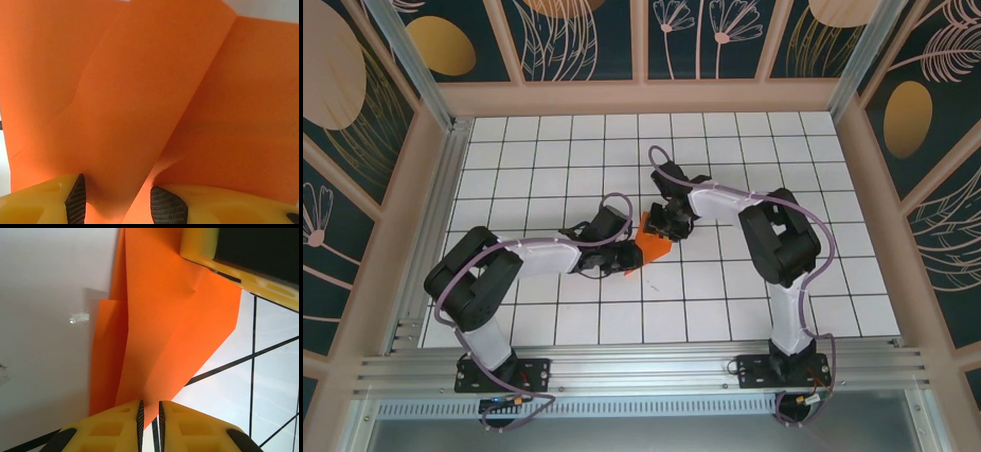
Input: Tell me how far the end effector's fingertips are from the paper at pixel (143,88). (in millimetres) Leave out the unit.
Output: 39
